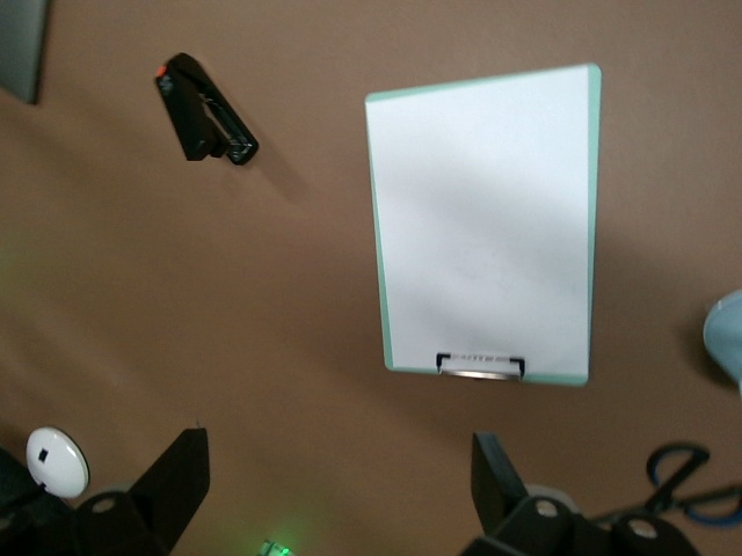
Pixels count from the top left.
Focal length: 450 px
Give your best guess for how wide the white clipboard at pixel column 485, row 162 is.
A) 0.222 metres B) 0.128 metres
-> A
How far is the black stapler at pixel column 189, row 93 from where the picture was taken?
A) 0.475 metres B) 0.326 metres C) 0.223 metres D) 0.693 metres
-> A
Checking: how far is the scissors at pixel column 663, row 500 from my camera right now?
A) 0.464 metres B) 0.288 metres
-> A
